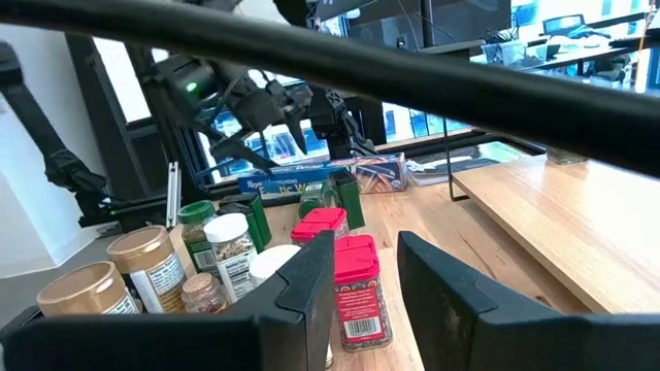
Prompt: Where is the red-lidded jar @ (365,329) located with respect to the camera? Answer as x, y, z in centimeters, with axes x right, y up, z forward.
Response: 2.5, -12.1, 28.7

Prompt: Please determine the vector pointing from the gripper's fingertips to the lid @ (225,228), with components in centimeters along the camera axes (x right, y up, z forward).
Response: -12.5, -2.3, 23.4

